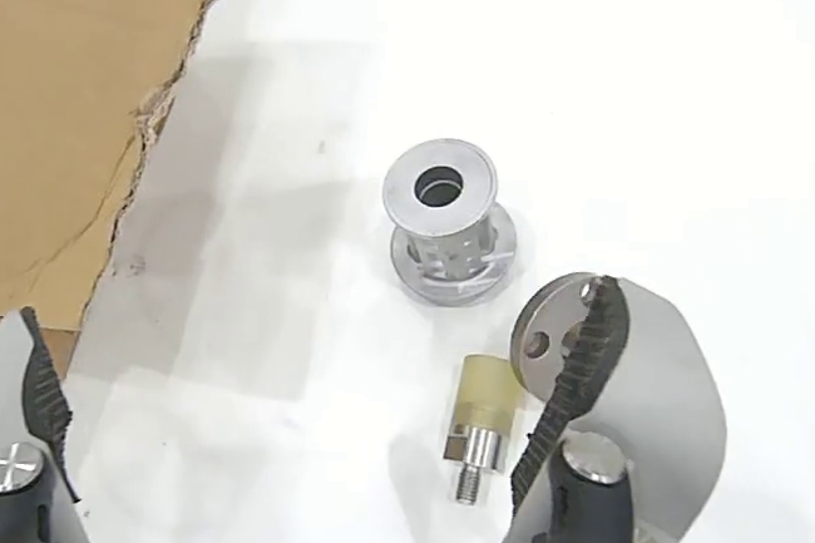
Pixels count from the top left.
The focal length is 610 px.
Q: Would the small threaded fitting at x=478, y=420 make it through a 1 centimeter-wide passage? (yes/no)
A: no
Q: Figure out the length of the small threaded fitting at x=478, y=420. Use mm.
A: roughly 64 millimeters
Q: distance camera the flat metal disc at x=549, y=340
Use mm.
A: roughly 241 millimeters
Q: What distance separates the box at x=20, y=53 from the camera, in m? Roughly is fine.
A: roughly 0.24 meters
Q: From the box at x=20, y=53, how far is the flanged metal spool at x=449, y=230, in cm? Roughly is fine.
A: roughly 19 centimeters
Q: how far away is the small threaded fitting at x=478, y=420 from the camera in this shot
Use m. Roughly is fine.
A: roughly 0.24 meters
